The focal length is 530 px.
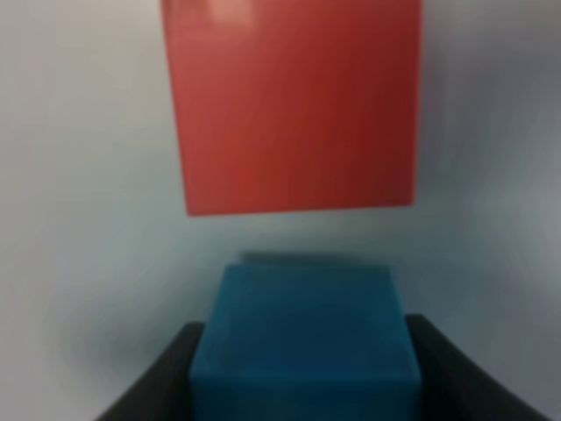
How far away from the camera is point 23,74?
0.420ft

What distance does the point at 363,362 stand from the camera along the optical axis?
4.19 inches

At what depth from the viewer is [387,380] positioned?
10.3cm

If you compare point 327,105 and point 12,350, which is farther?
point 12,350

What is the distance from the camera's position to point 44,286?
145 millimetres

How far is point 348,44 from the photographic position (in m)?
0.101

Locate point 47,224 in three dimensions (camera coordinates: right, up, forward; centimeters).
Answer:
(-6.1, -0.4, 14.0)

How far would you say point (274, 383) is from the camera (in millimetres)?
103

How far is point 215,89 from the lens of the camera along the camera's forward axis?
0.104m

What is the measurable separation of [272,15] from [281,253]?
6.3 cm

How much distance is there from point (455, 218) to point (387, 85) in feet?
0.162

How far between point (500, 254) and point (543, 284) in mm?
15

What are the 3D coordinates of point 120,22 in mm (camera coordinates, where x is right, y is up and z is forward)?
(-37, 44, 124)

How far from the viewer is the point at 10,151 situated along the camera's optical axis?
133 mm

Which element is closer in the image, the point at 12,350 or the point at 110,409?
the point at 110,409
